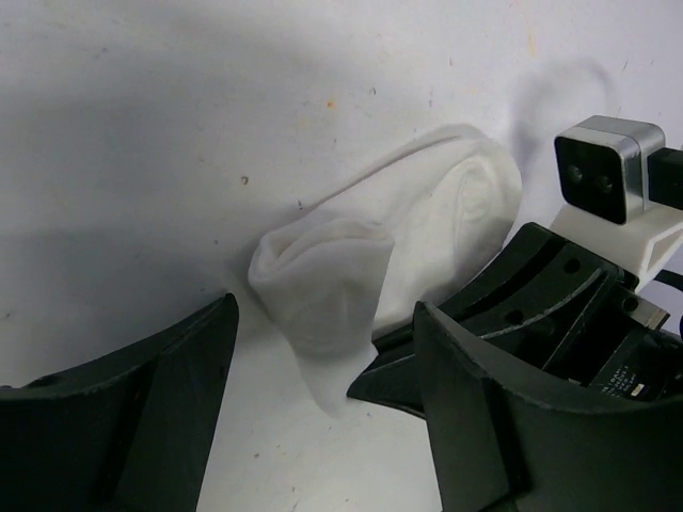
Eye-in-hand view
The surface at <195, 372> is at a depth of 110 mm.
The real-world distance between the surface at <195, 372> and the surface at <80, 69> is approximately 81 mm.
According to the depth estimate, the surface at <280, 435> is 195 mm from the camera.
